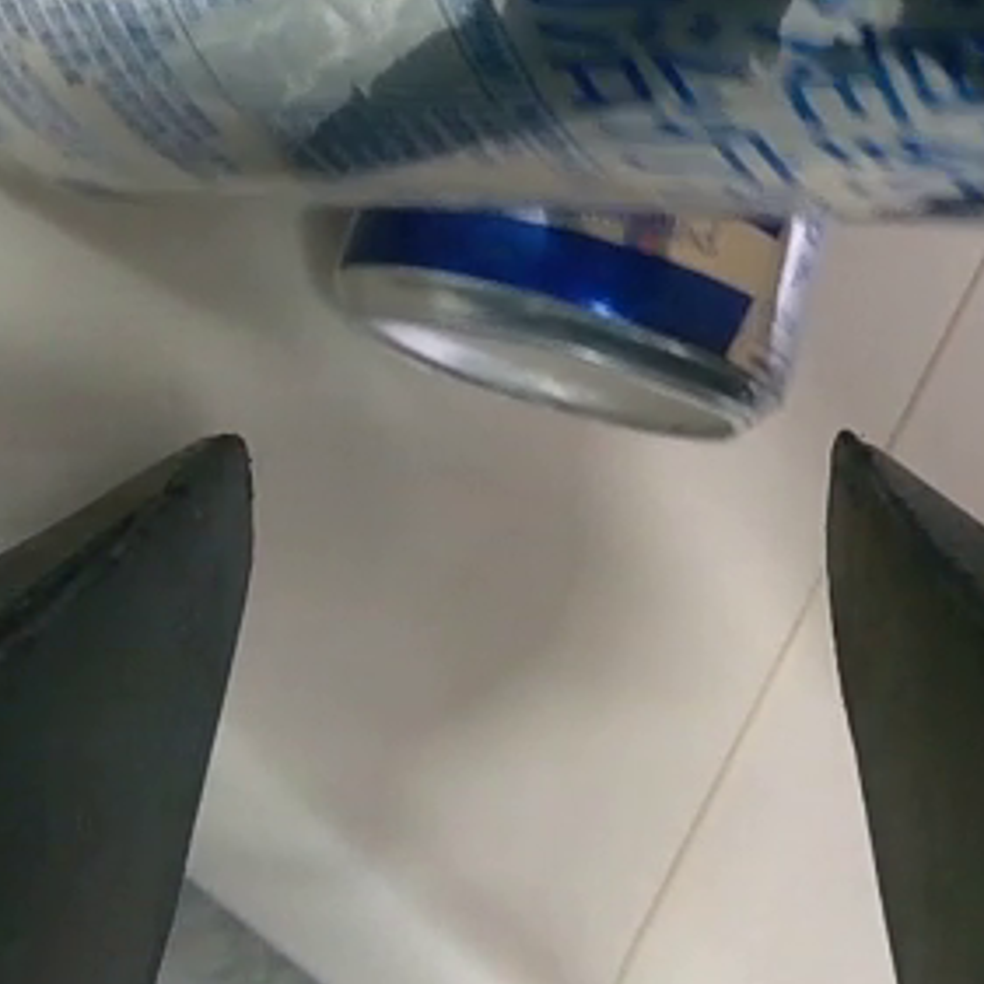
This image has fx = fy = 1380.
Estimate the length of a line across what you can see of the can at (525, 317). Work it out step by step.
Physical size ≈ 4.9 cm
Endpoints: (343, 309), (798, 331)
Size in pixels = √((798 - 343)² + (331 - 309)²) = 456 px
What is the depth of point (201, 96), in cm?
9.6
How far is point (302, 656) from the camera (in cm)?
16.4
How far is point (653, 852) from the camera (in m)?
0.22
